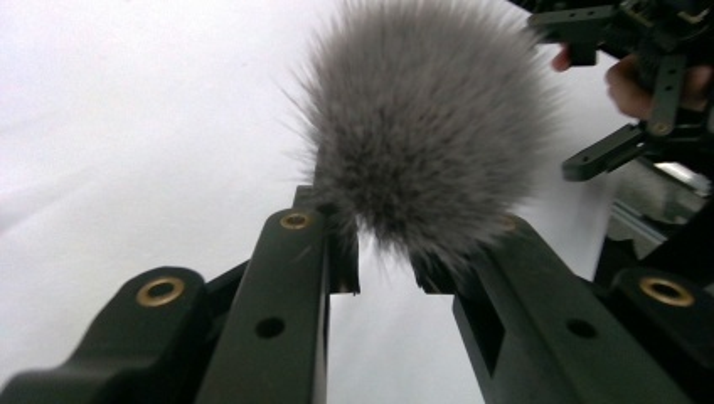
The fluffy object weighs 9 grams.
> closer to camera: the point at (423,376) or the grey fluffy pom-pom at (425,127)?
grey fluffy pom-pom at (425,127)
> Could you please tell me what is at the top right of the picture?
It is a dark mechanical gripper with a person's hand at it.
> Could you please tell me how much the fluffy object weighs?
9 grams
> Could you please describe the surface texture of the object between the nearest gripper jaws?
Soft, fuzzy and fur-like
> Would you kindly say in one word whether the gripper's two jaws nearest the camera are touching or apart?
Apart
